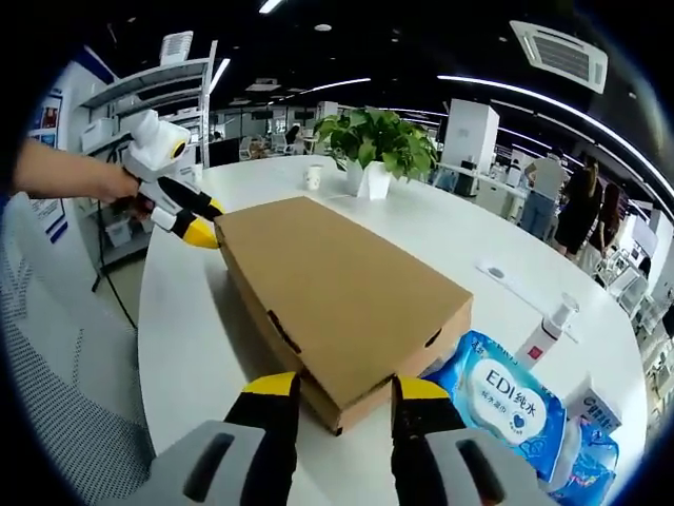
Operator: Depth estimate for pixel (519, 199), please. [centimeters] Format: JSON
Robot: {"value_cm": 245}
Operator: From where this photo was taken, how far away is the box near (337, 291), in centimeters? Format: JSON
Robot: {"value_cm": 16}
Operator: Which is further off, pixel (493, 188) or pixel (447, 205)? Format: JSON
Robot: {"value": "pixel (493, 188)"}
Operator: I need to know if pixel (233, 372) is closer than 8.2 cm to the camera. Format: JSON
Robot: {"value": false}
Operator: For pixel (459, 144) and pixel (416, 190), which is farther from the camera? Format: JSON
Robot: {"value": "pixel (459, 144)"}
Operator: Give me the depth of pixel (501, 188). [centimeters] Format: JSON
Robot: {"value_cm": 226}
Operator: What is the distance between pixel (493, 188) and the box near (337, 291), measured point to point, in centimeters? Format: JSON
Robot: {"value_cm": 320}
